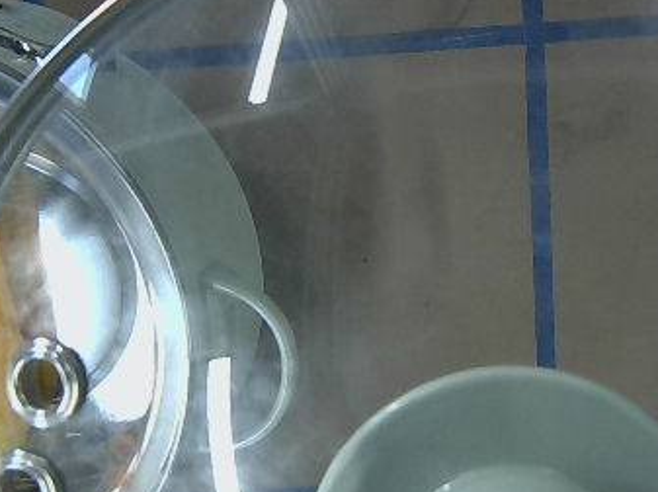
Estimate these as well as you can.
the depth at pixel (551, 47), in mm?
Looks like 413 millimeters.

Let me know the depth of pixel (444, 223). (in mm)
Maybe 441 millimeters.

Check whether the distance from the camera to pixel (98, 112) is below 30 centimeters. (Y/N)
Y

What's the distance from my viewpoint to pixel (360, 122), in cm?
It's about 40 centimeters away.

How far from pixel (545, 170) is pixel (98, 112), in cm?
My estimate is 29 centimeters.

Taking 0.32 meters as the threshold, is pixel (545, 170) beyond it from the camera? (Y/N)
Y

